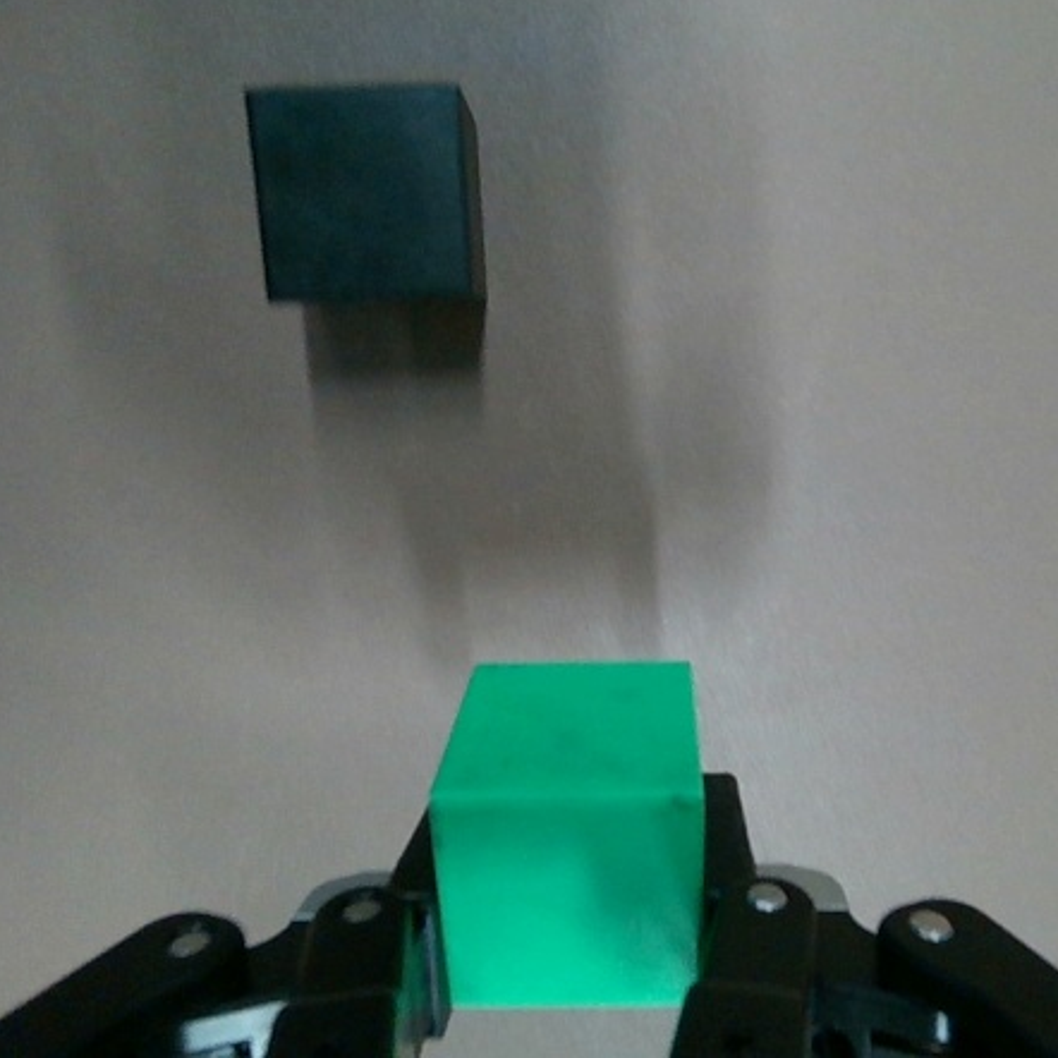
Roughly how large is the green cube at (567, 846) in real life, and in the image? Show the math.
Real span ≈ 4.8 cm
Edges: (565, 664), (569, 1007)
Span in the image = √((569 − 565)² + (1007 − 664)²) = 343 px
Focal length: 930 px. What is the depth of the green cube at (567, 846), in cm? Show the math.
Depth = focal length × real span ÷ span in the image = 930 × 4.8 ÷ 343 = 13.0 cm
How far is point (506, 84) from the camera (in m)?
0.18
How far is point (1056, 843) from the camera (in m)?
0.23
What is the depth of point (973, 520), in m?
0.21
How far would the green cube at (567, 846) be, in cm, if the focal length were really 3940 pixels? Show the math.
Depth = focal length × real span ÷ span in the image = 3940 × 4.8 ÷ 343 = 55.1 cm
